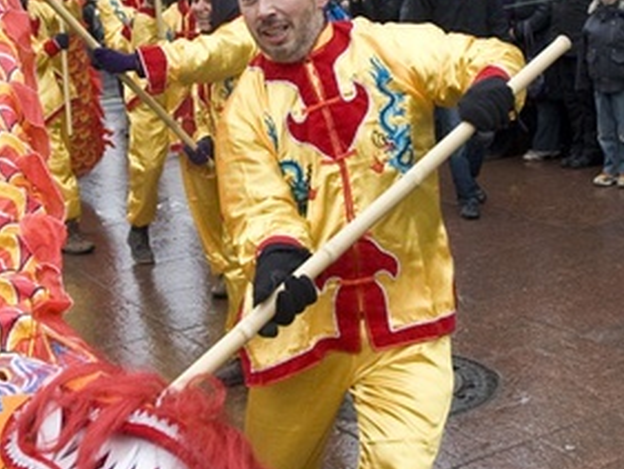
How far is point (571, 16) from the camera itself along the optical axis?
31.3 ft

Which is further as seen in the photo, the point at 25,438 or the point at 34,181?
the point at 34,181

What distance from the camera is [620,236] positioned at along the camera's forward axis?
7727 mm

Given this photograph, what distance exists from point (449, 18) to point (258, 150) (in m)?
6.11

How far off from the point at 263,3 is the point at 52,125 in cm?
559

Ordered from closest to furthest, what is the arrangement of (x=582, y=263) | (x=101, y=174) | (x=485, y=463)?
(x=485, y=463)
(x=582, y=263)
(x=101, y=174)

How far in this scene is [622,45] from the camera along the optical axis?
28.9 ft

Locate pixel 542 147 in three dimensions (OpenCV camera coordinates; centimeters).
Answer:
(196, -74, 1057)

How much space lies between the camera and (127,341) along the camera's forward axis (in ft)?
21.7

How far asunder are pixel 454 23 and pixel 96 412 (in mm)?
7305

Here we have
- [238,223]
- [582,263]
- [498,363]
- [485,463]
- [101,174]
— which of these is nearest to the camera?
[238,223]

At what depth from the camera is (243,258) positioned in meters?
3.29

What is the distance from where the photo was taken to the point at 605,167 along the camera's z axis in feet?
30.9

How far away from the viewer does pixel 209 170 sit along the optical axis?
21.8 ft

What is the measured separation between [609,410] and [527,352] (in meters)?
0.85

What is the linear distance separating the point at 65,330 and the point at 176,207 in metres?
7.33

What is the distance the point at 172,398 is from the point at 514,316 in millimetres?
4201

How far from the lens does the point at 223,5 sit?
5.87 m

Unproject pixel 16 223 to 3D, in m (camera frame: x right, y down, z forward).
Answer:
(-0.76, -0.03, 3.25)

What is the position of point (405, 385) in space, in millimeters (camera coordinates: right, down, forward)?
(240, 388, 3210)

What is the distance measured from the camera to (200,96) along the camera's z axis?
6356mm

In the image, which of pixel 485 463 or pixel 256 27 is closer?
pixel 256 27
